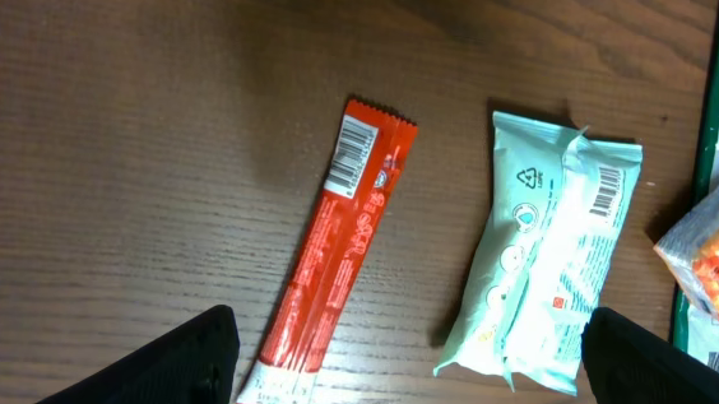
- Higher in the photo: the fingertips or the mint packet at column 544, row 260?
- The mint packet at column 544, row 260.
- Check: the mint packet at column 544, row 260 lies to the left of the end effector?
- No.
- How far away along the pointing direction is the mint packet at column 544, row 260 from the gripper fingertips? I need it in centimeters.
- Around 8.6 cm.
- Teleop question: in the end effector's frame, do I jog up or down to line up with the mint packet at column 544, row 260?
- Down.
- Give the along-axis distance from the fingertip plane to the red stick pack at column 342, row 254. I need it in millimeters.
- Around 82 mm.
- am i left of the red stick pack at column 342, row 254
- No.
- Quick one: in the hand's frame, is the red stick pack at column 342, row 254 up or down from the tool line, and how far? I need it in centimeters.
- 3.8 cm down.
